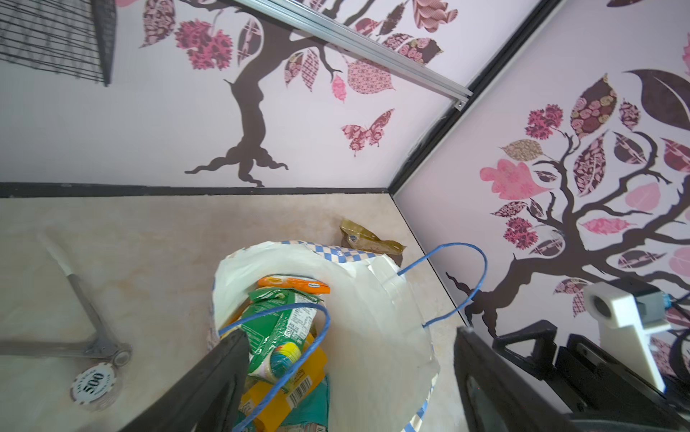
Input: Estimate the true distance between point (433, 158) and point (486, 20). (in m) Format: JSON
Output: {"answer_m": 0.40}
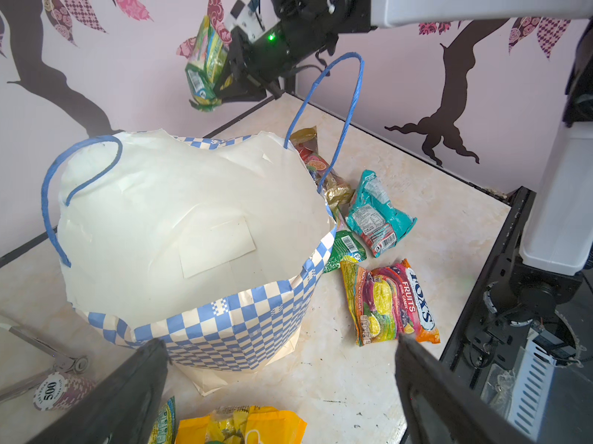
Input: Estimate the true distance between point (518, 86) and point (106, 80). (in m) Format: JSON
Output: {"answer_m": 0.86}
